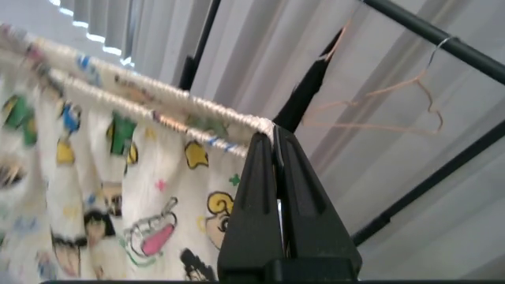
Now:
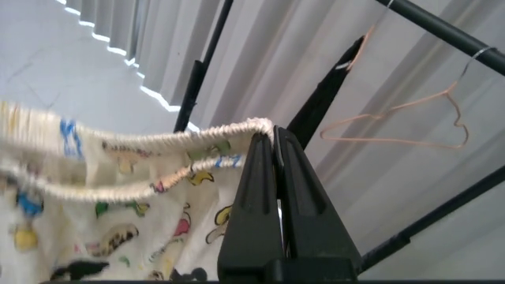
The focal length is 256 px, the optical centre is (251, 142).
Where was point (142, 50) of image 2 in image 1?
[137, 50]
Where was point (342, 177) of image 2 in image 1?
[333, 168]
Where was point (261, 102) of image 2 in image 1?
[253, 98]
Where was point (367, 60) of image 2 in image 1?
[352, 54]
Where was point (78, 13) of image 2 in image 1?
[71, 14]
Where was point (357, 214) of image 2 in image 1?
[348, 203]
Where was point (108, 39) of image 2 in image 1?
[103, 39]
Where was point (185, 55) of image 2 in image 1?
[179, 54]
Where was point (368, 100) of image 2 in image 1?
[355, 93]
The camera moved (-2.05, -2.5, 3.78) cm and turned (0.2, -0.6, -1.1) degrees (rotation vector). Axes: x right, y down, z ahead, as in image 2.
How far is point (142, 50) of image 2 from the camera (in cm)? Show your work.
Match in image 1: (137, 50)
Lens distortion: small
Corrected for the turn = (137, 50) rotated by (-0.2, 0.6, 1.1) degrees = (142, 49)
Shift in y = 49 - 50 = -1 px, too small to triangulate
Estimated depth ≈ 158.6 cm
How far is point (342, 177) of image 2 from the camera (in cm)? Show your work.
Match in image 1: (333, 168)
Lens distortion: small
Corrected for the turn = (333, 168) rotated by (-0.2, 0.6, 1.1) degrees = (335, 171)
Shift in x = 335 - 342 = -7 px, too small to triangulate
Estimated depth ≈ 111.2 cm
